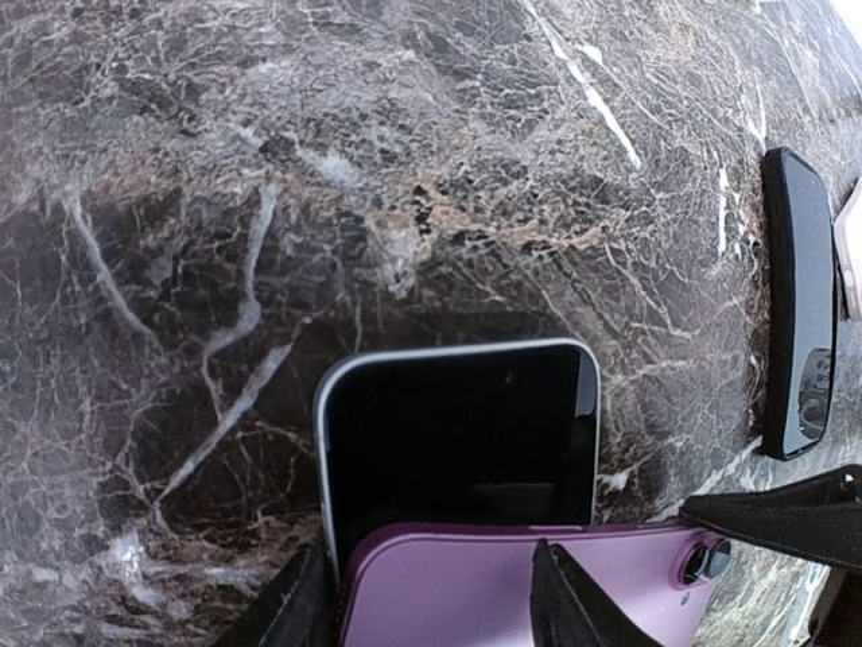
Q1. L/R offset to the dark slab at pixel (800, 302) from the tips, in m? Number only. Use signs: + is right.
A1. 0.172

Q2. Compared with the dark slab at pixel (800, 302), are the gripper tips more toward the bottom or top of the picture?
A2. bottom

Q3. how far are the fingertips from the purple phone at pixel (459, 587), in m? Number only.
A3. 0.008

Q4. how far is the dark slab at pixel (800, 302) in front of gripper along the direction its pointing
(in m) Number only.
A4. 0.092

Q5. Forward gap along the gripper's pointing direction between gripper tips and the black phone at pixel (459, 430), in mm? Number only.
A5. 17

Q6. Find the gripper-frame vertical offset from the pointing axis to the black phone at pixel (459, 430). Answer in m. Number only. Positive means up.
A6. 0.027

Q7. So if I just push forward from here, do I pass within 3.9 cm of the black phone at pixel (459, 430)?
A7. yes

